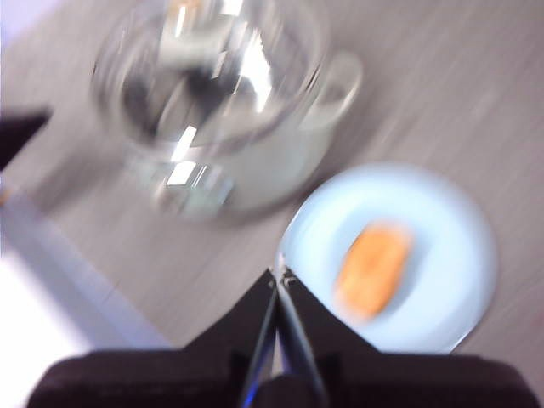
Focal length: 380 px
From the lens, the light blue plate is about 38 cm away.
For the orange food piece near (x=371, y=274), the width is 5 cm.
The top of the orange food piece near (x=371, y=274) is 6 cm above the table.
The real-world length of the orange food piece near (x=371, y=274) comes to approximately 9 cm.
